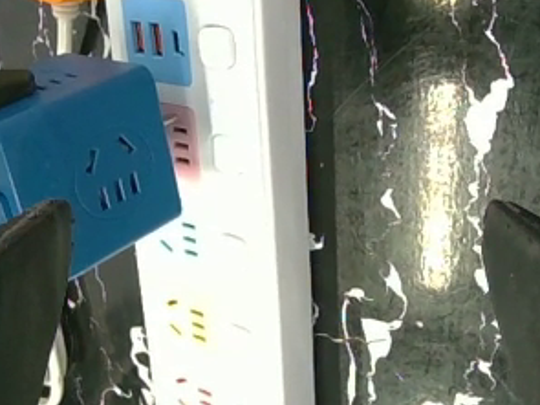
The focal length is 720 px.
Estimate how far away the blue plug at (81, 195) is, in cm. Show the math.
True size ≈ 6.0 cm
Endpoints: (25, 99), (114, 253)
Size in pixels = √((114 − 25)² + (253 − 99)²) = 178 px
Distance = focal length × true size ÷ size in pixels = 720 × 6.0 ÷ 178 = 24.3 cm
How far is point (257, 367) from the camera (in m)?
0.299
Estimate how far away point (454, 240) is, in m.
0.261
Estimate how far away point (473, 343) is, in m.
0.269
